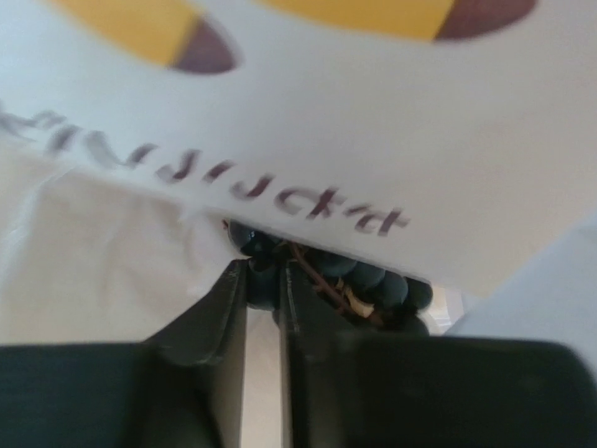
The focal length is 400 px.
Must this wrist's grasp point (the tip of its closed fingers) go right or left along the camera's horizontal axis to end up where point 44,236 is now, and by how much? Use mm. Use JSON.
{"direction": "left", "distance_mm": 78}

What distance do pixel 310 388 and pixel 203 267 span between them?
13.0 centimetres

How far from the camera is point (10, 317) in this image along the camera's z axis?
151 mm

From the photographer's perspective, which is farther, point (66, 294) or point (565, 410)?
point (66, 294)

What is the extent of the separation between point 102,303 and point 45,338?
2.9 cm

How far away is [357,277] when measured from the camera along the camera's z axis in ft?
0.537

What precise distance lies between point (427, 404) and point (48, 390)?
1.18 inches

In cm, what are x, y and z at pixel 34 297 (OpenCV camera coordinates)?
(-10.5, 2.9, 15.0)

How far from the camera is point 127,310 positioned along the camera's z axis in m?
0.169

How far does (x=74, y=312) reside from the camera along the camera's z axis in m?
0.160

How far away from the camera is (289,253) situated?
15.1cm

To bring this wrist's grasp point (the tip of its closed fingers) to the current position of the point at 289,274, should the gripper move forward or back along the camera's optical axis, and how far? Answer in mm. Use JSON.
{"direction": "back", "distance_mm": 25}

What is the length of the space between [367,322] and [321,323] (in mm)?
82

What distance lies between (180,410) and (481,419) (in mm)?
36

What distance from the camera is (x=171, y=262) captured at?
164 mm

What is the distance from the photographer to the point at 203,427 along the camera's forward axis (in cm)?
6.1

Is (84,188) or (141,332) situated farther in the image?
(141,332)

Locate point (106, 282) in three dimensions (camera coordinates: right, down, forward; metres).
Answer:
(-0.079, 0.024, 0.158)

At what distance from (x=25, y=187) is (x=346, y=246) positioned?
116mm

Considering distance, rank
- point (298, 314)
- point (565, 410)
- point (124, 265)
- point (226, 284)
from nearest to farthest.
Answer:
point (565, 410), point (298, 314), point (226, 284), point (124, 265)

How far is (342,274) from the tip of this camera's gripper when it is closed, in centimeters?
3.4

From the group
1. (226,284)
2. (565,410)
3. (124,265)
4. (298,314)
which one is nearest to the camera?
(565,410)

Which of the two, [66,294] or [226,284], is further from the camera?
[66,294]

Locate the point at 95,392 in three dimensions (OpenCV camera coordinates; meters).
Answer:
(-0.016, 0.013, 0.030)

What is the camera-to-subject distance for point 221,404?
6.8 cm

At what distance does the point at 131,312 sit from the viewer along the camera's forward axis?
17.1 cm

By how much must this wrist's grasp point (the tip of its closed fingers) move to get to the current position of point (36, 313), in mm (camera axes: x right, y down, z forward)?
(-92, 20, 5)
